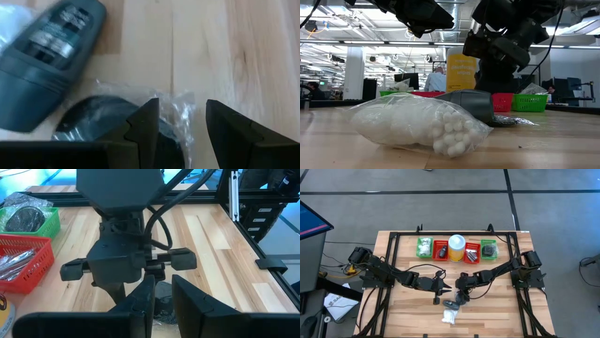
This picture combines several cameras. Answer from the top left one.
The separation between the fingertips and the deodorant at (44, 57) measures 0.092m.
